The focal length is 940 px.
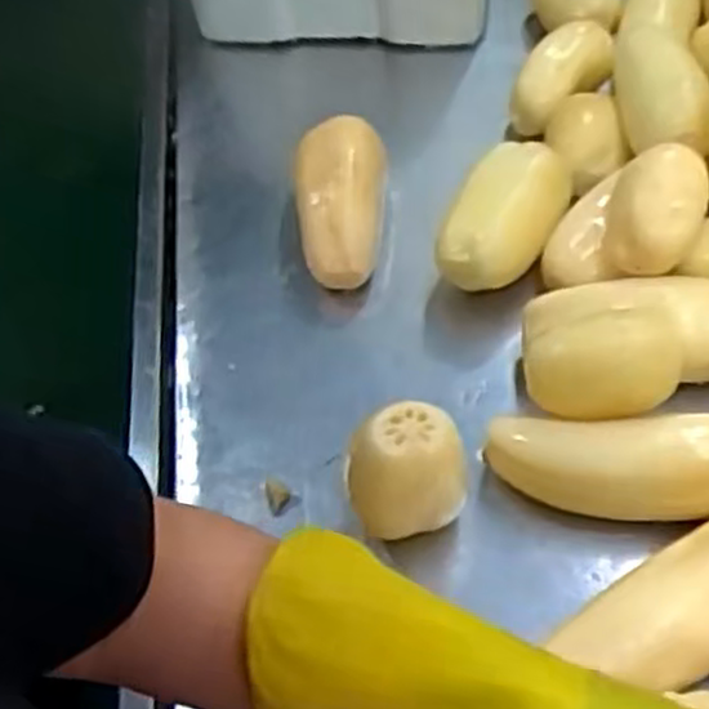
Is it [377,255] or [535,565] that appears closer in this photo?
[535,565]

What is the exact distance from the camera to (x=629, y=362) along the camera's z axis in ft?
1.89

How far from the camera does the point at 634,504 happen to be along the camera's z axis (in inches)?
22.94

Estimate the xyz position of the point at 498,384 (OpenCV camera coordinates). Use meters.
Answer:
(0.108, 0.023, 0.703)

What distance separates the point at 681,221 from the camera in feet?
2.13

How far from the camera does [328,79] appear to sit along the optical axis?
0.97 m

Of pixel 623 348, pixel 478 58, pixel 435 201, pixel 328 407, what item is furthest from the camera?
pixel 478 58

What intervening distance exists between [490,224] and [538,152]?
82 millimetres

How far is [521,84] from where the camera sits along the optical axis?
32.72 inches

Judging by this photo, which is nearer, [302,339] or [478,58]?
[302,339]

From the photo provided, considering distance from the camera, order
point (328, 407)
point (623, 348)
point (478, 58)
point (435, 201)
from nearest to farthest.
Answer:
1. point (623, 348)
2. point (328, 407)
3. point (435, 201)
4. point (478, 58)

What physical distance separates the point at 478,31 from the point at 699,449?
20.44 inches

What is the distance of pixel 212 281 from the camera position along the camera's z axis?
30.80 inches

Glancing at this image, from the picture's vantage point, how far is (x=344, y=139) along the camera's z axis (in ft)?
2.52

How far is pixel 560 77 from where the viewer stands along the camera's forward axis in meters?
0.82

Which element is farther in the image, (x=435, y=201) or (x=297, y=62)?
(x=297, y=62)

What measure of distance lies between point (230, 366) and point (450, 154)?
28.5 centimetres

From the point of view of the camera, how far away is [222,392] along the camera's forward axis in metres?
0.72

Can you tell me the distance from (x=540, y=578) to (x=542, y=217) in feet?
0.91

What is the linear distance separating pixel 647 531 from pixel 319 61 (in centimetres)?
59.8

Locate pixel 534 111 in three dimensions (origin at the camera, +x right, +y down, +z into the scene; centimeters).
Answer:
(15.7, -21.2, 82.1)

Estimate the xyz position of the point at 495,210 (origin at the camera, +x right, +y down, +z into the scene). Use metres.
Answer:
(0.108, -0.110, 0.718)

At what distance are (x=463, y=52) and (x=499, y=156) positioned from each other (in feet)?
0.77
